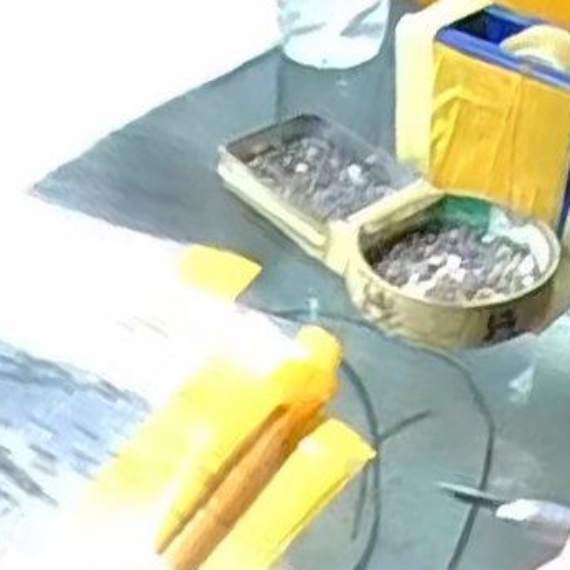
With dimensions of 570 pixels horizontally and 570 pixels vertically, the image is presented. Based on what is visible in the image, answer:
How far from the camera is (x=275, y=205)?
501 mm

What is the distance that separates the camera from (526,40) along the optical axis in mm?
464

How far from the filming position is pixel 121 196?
2.450ft

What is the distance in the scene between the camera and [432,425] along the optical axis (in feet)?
2.10

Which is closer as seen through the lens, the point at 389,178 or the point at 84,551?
the point at 84,551

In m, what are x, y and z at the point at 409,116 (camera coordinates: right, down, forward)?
(0.056, -0.076, 0.504)

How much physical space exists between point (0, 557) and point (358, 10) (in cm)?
43.9

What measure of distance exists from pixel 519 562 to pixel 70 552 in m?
0.36

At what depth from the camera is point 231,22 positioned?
0.79 m

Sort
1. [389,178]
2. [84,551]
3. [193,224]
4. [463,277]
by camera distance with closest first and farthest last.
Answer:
[84,551], [463,277], [389,178], [193,224]

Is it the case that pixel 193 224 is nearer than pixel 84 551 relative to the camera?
No

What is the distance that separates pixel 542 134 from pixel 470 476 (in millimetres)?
236

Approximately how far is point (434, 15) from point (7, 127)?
45.3cm

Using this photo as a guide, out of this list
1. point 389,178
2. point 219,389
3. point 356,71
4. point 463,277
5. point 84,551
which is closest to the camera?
point 84,551

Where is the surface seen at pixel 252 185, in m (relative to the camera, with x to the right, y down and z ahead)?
(-0.015, -0.045, 0.512)

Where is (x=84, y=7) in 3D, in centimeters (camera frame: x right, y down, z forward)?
(-14.4, -19.9, 80.8)

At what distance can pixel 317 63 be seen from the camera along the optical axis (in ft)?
2.17

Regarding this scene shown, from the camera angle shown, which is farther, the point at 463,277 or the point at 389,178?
the point at 389,178

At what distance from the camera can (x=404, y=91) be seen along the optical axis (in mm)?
504

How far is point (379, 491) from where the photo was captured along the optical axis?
60.4cm

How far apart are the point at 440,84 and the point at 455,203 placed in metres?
0.05

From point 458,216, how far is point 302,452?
0.17 metres

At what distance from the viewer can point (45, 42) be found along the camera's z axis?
31.97 inches
